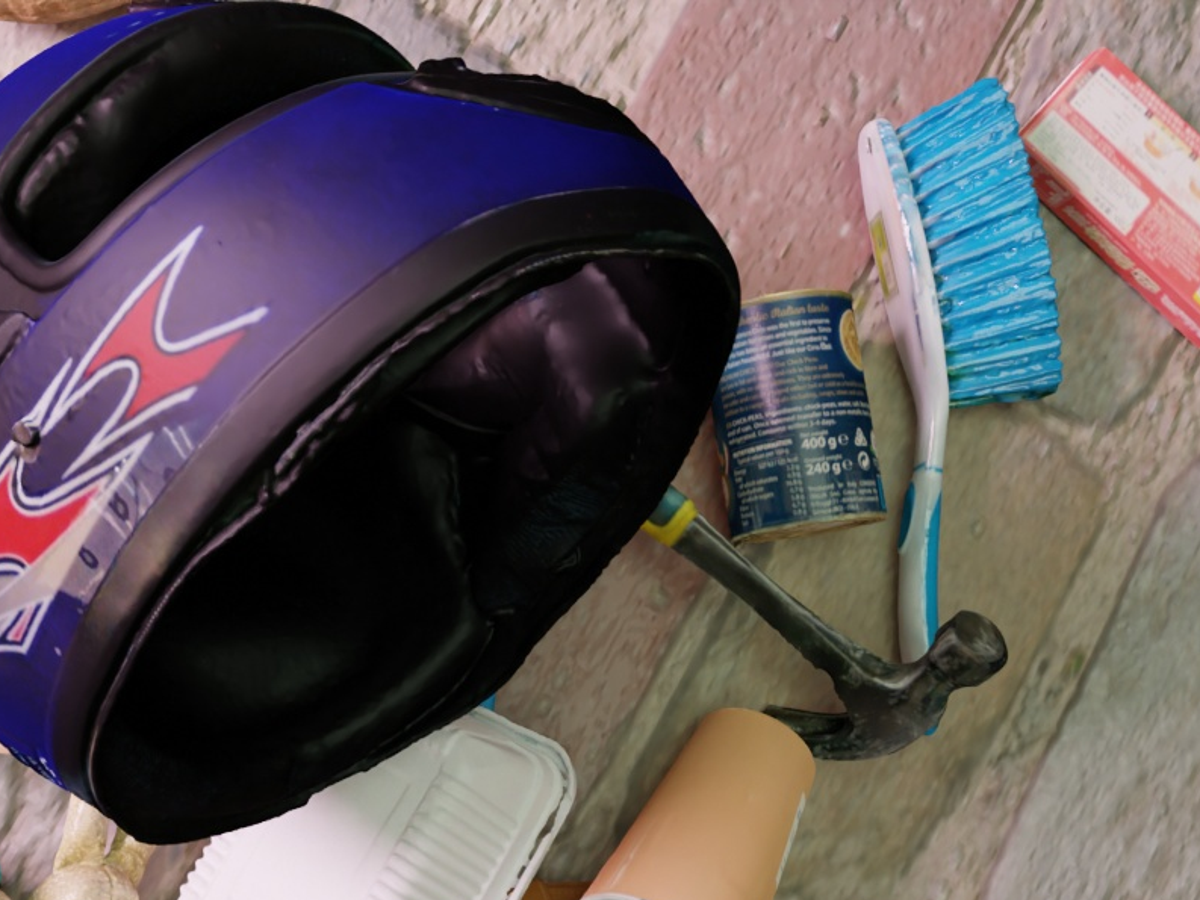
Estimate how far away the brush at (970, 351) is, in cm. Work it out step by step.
Edges: (875, 119), (921, 657)
Physical size parallel to the image plane ~ 27.0 cm
Apparent size = sqrt((921 - 875)**2 + (657 - 119)**2) = 540 px
Focal length ~ 1390 px
Depth = focal length * physical size / apparent size = 1390 * 27.0 / 540 = 69.5 cm
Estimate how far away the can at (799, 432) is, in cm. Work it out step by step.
Edges: (770, 295), (811, 532)
Physical size parallel to the image plane ~ 11.6 cm
Apparent size = sqrt((811 - 770)**2 + (532 - 295)**2) = 241 px
Depth = focal length * physical size / apparent size = 1390 * 11.6 / 241 = 66.9 cm
